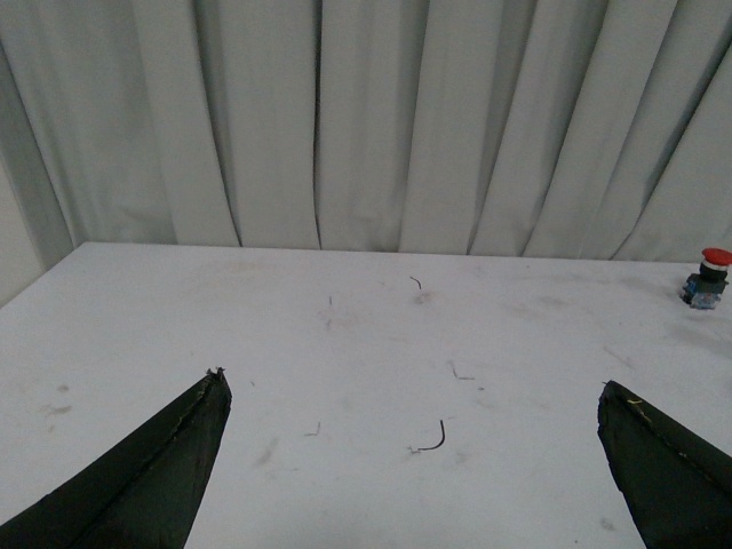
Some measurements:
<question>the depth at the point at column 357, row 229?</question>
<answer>about 67.0 centimetres</answer>
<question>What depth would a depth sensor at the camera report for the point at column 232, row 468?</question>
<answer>about 36.8 centimetres</answer>
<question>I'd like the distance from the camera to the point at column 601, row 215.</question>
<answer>about 64.6 centimetres</answer>
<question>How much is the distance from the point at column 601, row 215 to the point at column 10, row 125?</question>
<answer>about 78.7 centimetres</answer>
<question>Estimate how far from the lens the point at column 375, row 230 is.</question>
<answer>about 67.1 centimetres</answer>
